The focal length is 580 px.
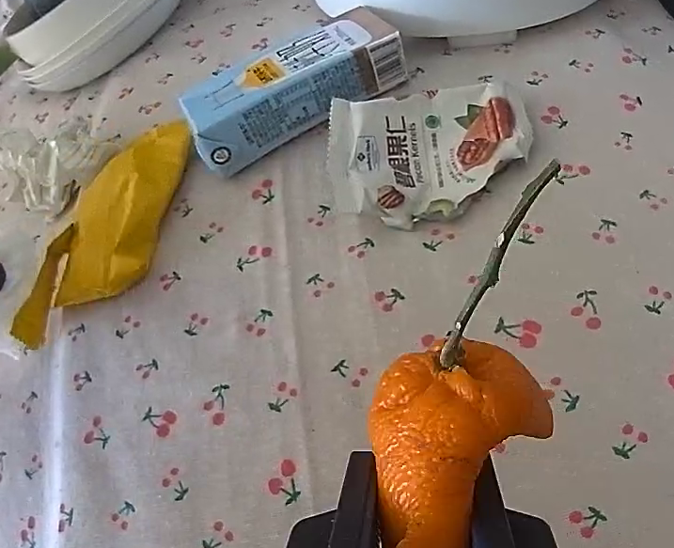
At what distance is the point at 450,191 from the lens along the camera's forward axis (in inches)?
10.19

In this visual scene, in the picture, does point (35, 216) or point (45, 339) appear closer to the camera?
point (45, 339)

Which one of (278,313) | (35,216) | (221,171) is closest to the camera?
(278,313)

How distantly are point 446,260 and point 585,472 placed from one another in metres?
0.105

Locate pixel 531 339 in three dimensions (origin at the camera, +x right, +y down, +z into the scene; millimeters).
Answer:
(73, 25, 209)

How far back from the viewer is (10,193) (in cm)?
39.8

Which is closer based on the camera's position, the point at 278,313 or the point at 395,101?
the point at 278,313

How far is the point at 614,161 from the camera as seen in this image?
248 mm

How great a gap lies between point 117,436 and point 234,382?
0.062 meters

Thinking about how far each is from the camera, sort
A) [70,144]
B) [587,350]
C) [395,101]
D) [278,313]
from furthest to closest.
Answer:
[70,144]
[395,101]
[278,313]
[587,350]

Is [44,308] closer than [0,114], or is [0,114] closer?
[44,308]

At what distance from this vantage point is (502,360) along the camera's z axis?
118 millimetres

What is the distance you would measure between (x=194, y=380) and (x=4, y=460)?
5.36 inches

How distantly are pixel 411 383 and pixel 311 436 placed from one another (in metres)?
0.110

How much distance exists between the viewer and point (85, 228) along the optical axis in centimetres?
29.4

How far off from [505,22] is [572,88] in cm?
5.8

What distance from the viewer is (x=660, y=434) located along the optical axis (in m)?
0.173

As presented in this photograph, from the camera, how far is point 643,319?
20.0 cm

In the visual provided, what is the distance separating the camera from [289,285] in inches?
10.10

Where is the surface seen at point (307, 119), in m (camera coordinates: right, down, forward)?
(-0.017, -0.082, 0.301)

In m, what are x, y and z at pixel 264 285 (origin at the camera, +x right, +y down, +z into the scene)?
(-0.033, 0.005, 0.261)

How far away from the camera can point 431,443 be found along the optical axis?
0.330 ft

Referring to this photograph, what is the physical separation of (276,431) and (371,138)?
141 millimetres
